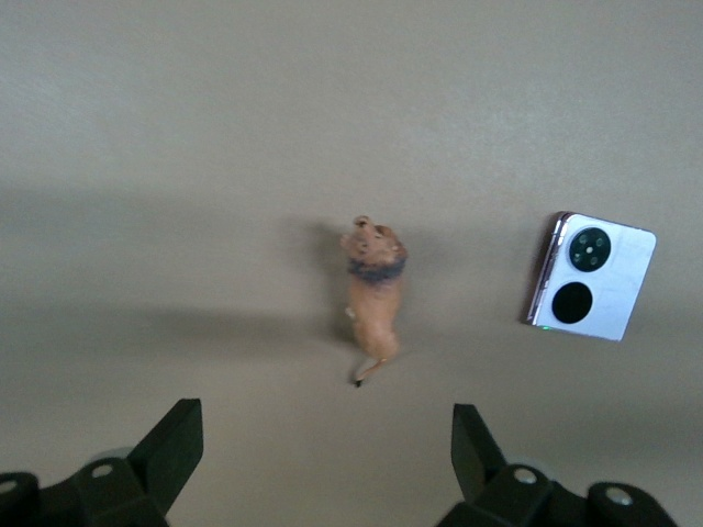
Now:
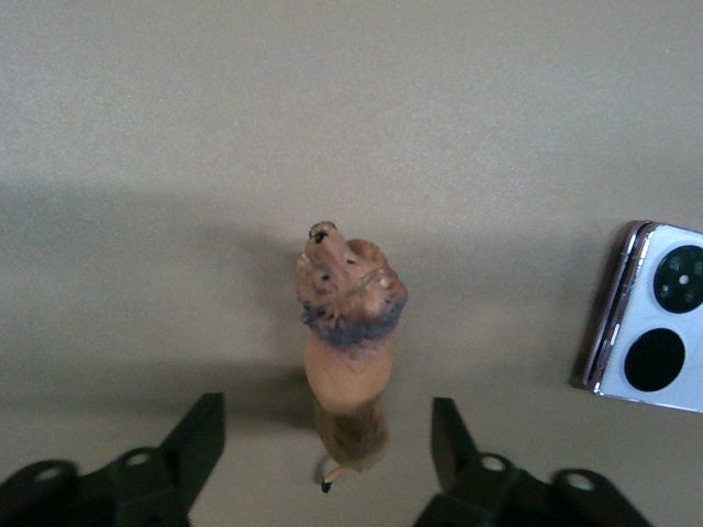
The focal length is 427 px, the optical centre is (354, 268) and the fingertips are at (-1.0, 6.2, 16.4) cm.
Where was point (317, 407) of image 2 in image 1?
[356, 324]
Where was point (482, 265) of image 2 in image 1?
[459, 241]
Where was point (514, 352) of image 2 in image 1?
[481, 299]
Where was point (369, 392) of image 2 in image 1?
[387, 312]
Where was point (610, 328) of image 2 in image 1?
[543, 282]
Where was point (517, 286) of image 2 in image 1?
[482, 255]
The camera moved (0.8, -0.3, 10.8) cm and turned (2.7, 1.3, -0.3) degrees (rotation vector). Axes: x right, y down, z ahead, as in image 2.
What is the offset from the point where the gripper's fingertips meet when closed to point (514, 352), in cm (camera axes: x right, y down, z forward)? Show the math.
Match in image 1: (481, 299)
Lens distortion: small
Without the rotation = (481, 299) rotated by (-2.7, -1.3, 0.3) degrees = (471, 320)
Parallax in x = 471 - 514 = -43 px
Pixels from centre = 471 - 354 = 117 px
Depth = (focal length * move right - pixels from centre * move ahead) / parallax = (427 * 0.8 - 117 * 10.8) / (-43) = (341.6 - 1263.6) / (-43) = -922 / (-43) = 21.4 cm
Right of the camera = (x - centre x) * depth / focal length = (514 - 354) * 21.4 / 427 = 8.0 cm
Down from the camera = (y - centre y) * depth / focal length = (352 - 268) * 21.4 / 427 = 4.2 cm
Offset = (right, down, depth) - fingertips = (8.0, 4.2, 21.4) - (-1.0, 6.2, 16.4) = (9.0, -2.0, 5.0) cm
Is that point where the fingertips would close? no
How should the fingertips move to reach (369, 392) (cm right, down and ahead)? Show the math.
Match in image 1: (387, 312)
Lens distortion: small
Without the rotation = (387, 312) rotated by (-2.7, -1.3, 0.3) degrees = (377, 333)
Parallax in y = 333 - 392 = -59 px
Pixels from centre = 333 - 268 = 65 px
Depth = (focal length * move down - pixels from centre * move ahead) / parallax = (427 * (-0.3) - 65 * 10.8) / (-59) = (-128.1 - 702) / (-59) = -830.1 / (-59) = 14.1 cm
Right of the camera = (x - centre x) * depth / focal length = (369 - 354) * 14.1 / 427 = 0.5 cm
Down from the camera = (y - centre y) * depth / focal length = (392 - 268) * 14.1 / 427 = 4.1 cm
Offset = (right, down, depth) - fingertips = (0.5, 4.1, 14.1) - (-1.0, 6.2, 16.4) = (1.5, -2.1, -2.3) cm
Is that point where the fingertips would close? no
